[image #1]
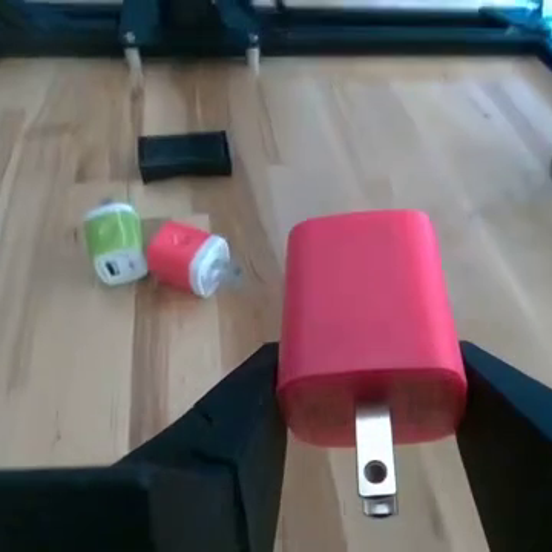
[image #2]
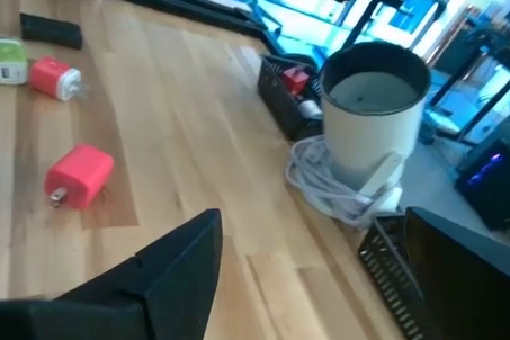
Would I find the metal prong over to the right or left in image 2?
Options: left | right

left

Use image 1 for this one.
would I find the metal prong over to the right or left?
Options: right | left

right

